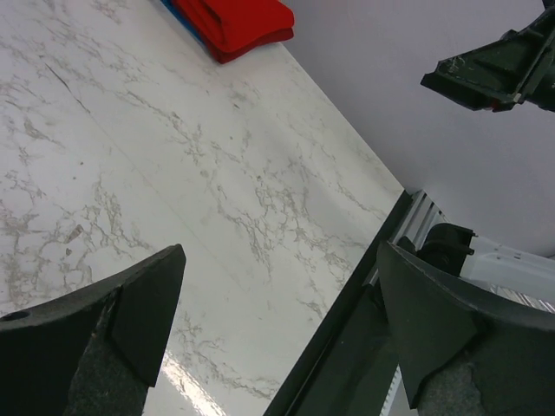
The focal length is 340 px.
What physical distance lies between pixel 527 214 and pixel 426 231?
22.6 cm

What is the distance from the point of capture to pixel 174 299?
0.443 ft

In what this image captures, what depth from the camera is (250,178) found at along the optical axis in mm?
553

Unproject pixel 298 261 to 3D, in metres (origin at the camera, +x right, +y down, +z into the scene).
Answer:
(0.025, 0.081, 0.531)

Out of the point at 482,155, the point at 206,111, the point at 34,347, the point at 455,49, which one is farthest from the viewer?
the point at 482,155

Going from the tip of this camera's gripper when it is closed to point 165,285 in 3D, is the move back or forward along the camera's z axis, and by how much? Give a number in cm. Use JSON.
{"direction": "back", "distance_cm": 2.5}

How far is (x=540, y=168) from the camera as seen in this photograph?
700mm

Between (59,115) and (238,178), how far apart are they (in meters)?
0.249

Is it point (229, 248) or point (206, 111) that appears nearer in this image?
point (229, 248)

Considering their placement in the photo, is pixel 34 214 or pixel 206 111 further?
pixel 206 111

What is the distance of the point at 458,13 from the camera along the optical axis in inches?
25.71

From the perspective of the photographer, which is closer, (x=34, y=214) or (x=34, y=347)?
(x=34, y=347)

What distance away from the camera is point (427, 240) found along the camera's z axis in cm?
56.8

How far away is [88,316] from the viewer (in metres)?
0.077

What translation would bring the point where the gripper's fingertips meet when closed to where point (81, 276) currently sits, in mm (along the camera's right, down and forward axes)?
(-210, 53, 206)

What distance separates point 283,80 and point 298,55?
166 millimetres

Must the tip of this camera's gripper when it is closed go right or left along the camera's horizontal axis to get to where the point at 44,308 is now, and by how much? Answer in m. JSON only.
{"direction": "left", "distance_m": 0.053}

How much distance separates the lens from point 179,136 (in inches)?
20.11

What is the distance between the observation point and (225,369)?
0.395 m

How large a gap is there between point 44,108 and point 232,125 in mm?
270

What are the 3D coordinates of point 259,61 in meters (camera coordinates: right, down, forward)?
(-0.048, -0.312, 0.717)

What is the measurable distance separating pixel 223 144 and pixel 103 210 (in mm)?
219

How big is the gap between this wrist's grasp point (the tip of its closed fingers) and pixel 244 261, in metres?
0.336

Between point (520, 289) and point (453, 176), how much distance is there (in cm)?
36.2

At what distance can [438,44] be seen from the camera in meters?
0.694

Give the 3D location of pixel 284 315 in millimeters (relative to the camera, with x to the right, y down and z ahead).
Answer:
(2, 148, 473)

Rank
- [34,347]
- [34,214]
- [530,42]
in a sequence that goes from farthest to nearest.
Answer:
[34,214] → [530,42] → [34,347]
